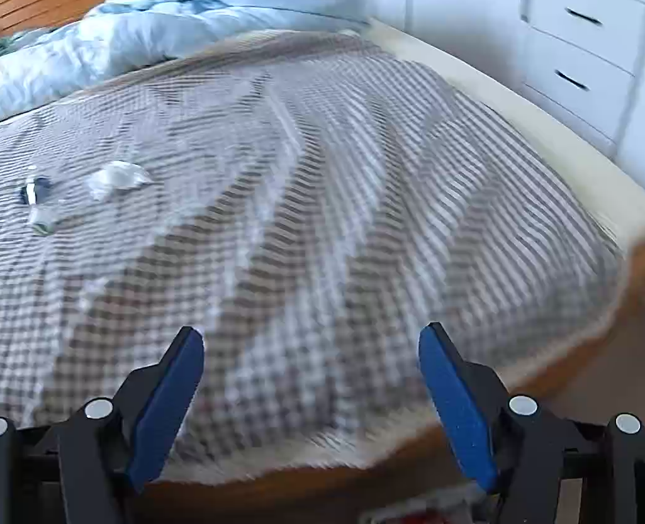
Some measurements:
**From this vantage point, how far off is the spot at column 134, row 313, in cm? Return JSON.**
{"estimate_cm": 29}

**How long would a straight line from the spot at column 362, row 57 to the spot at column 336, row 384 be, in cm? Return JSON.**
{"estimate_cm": 67}

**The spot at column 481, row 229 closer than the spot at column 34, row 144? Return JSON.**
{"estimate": true}

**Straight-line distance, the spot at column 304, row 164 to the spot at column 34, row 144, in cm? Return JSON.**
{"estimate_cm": 57}

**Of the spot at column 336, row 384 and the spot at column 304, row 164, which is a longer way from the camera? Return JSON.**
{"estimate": "spot at column 304, row 164"}

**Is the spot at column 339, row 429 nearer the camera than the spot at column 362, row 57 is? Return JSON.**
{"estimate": true}

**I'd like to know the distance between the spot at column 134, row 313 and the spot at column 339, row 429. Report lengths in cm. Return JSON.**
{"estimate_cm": 19}

